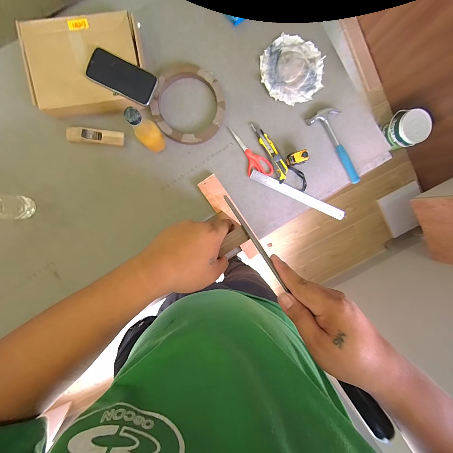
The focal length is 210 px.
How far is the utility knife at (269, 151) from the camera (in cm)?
61.0
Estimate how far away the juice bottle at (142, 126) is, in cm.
49.5
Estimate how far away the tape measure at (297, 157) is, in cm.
60.5
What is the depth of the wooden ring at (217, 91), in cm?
58.1
